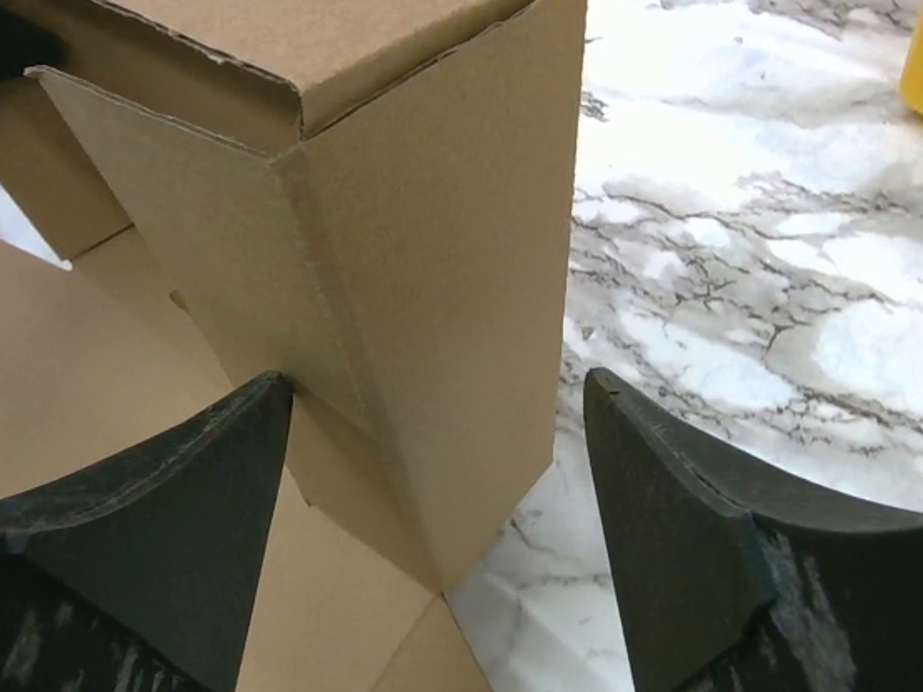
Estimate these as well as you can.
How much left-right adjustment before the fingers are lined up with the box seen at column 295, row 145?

1.7 centimeters left

